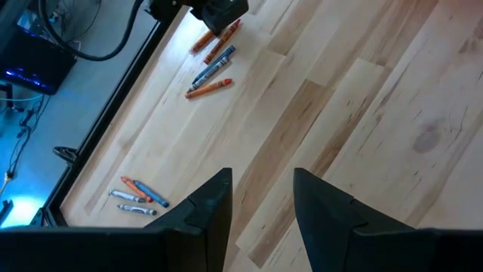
Question: To get my fingers lined up with the blue crayon @ <156, 197>, which way and how far do I move sideways?
Options: left by 14.7 centimetres | right by 14.7 centimetres
Answer: left by 14.7 centimetres

Question: To get my fingers lined up with the orange-red crayon @ <225, 82>, which way and how far do I move sideways?
Options: right by 3.9 centimetres | left by 3.9 centimetres
Answer: left by 3.9 centimetres

Question: What is the forward (approach-axis) distance from the jaw tips to the blue crayon @ <156, 197>?
Options: 23.2 centimetres | 47.3 centimetres | 96.2 centimetres | 195.9 centimetres
Answer: 23.2 centimetres

Question: What vertical offset, in the gripper frame, lies between the orange-red crayon @ <225, 82> and the gripper's approach axis?
Answer: Up by 0.6 centimetres

Question: how far ahead of the gripper tips is the orange-red crayon @ <225, 82> along its axis
Options: 28.9 centimetres | 53.2 centimetres
Answer: 28.9 centimetres

Question: vertical distance from gripper axis to the blue crayon @ <156, 197> (gripper frame)?
Options: up by 16.4 centimetres | down by 16.4 centimetres
Answer: down by 16.4 centimetres

